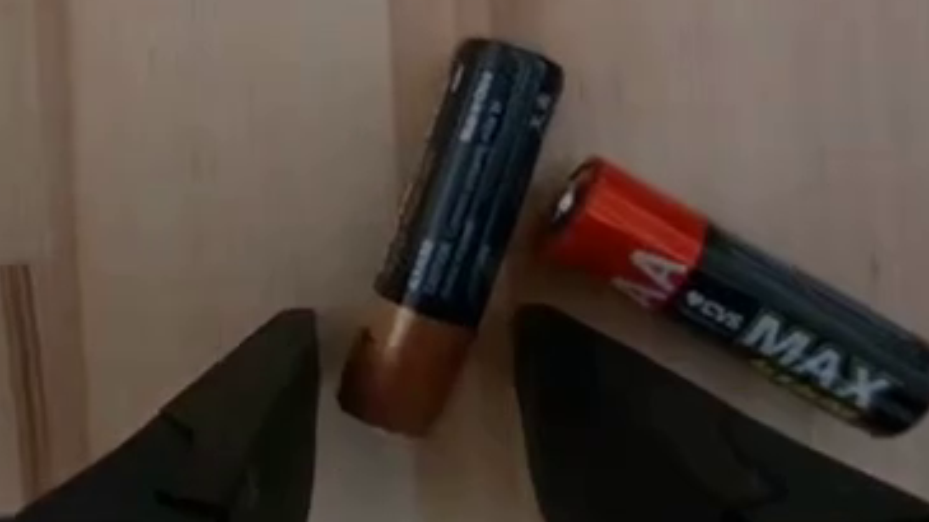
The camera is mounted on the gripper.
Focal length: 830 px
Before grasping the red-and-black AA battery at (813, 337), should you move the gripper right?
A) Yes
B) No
A)
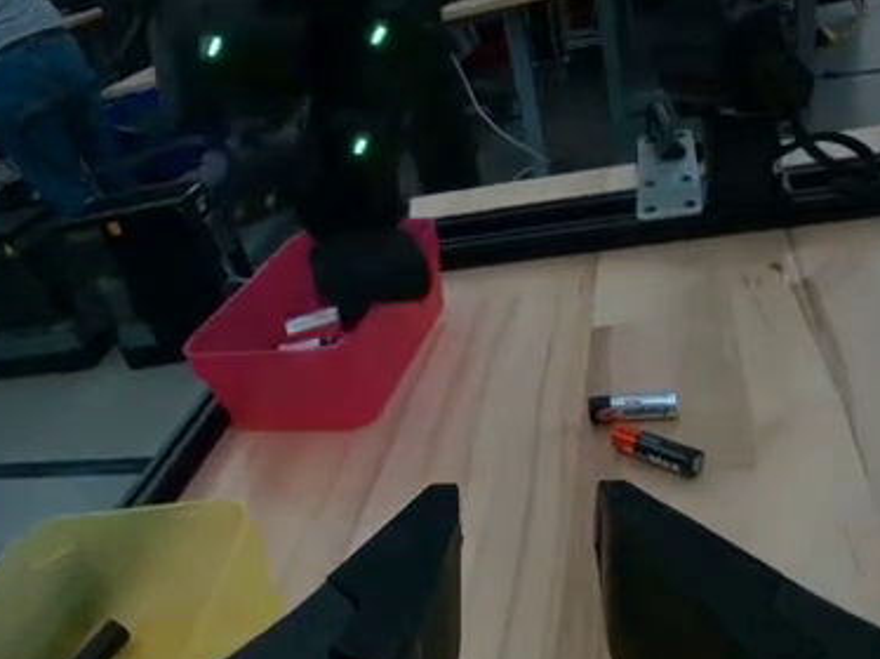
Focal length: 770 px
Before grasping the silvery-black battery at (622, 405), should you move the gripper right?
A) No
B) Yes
B)
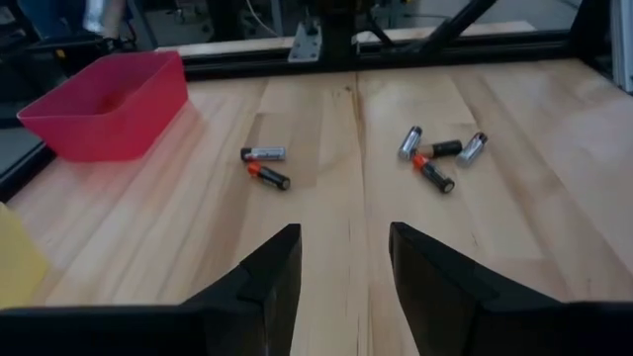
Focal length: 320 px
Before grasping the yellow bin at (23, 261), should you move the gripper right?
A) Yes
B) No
B)
